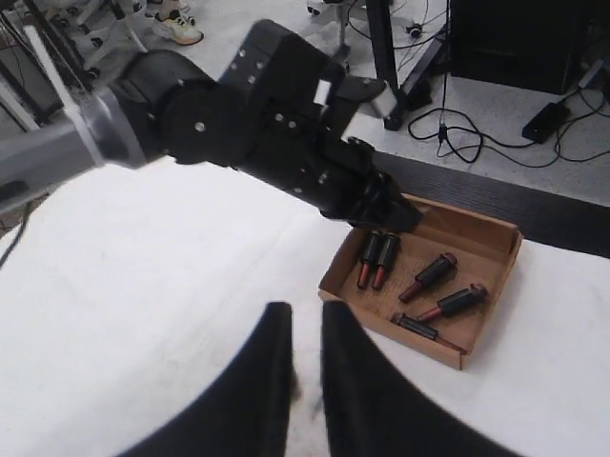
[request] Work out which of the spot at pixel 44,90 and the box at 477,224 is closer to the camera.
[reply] The box at 477,224
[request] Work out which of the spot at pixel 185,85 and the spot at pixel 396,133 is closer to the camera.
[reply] The spot at pixel 185,85
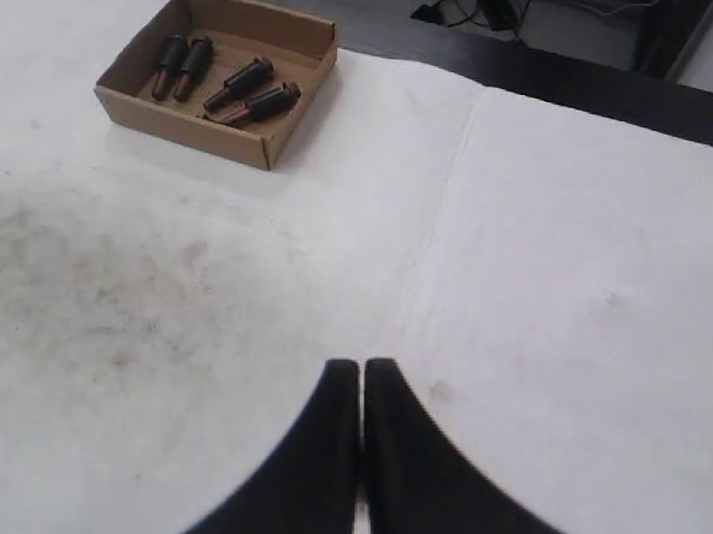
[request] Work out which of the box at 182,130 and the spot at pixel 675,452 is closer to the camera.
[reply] The spot at pixel 675,452
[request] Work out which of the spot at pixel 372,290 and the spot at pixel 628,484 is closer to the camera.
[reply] The spot at pixel 628,484
